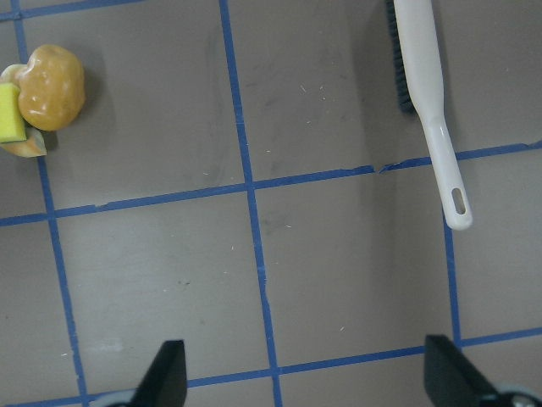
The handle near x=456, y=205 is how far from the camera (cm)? Estimated at 40.9cm.
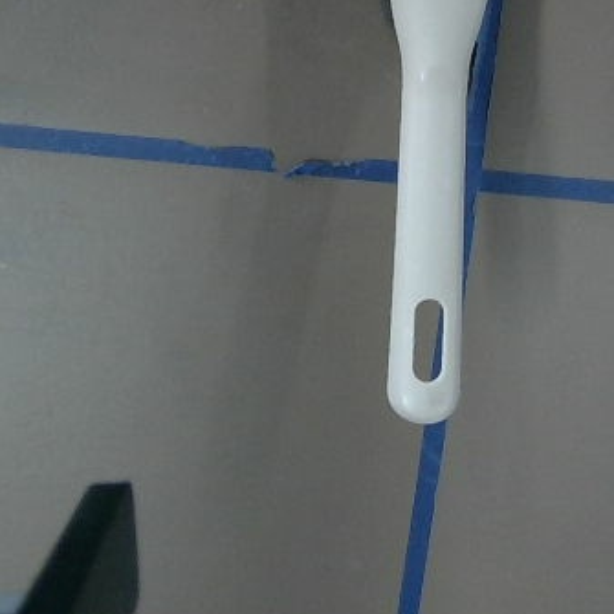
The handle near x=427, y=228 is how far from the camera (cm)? Estimated at 29.1cm.
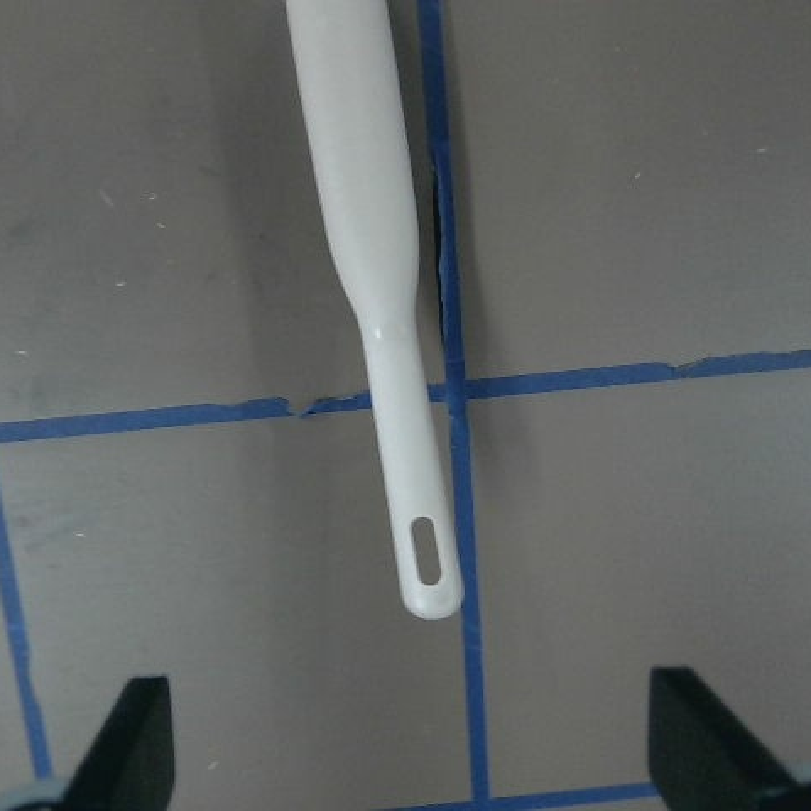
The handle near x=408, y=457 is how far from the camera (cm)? Estimated at 31.8cm.
